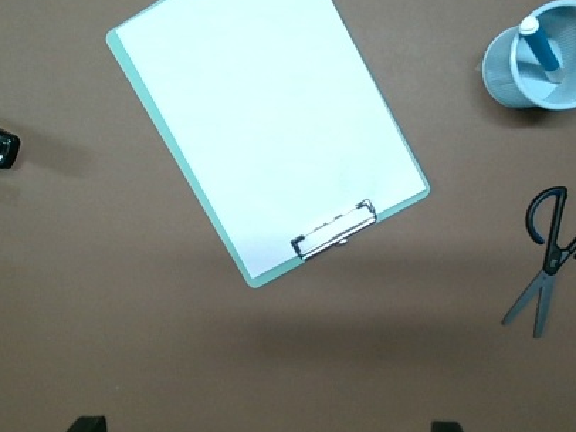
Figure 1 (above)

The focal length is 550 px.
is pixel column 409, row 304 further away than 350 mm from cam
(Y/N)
Y
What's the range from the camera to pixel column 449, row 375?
roughly 597 mm
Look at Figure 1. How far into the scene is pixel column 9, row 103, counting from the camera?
roughly 600 mm
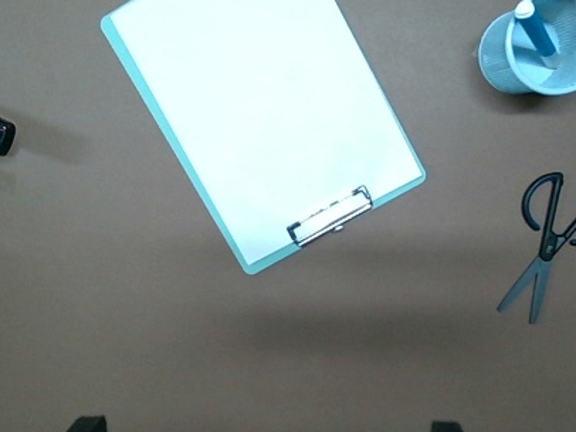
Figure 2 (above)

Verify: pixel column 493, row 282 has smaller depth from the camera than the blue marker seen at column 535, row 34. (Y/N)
N
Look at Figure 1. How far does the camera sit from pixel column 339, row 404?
roughly 612 mm
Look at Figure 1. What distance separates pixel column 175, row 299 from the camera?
roughly 612 mm
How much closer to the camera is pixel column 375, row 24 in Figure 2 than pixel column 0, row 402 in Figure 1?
90 mm
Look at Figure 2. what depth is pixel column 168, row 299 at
roughly 617 mm
